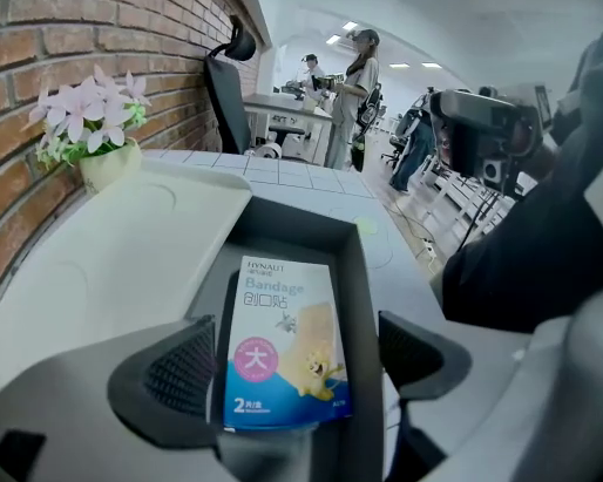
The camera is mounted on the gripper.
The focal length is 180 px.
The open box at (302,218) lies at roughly 18.8 centimetres from the camera.
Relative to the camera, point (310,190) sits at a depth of 33.0 centimetres.
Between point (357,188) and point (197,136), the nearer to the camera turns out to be point (357,188).
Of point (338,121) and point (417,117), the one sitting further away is point (417,117).
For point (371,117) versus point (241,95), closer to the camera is point (241,95).
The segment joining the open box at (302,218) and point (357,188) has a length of 25.3 centimetres.
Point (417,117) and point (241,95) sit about 229.0 centimetres from each other.
